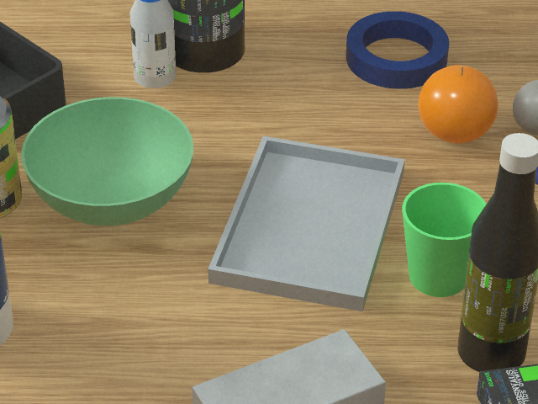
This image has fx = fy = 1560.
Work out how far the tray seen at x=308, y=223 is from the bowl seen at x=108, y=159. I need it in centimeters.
22 centimetres.
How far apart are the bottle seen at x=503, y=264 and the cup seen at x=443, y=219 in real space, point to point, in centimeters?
18 centimetres.
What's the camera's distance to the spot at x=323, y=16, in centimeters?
176 centimetres.
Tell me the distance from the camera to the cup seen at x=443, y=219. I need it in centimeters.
143 centimetres.
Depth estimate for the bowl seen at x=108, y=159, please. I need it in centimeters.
155 centimetres.
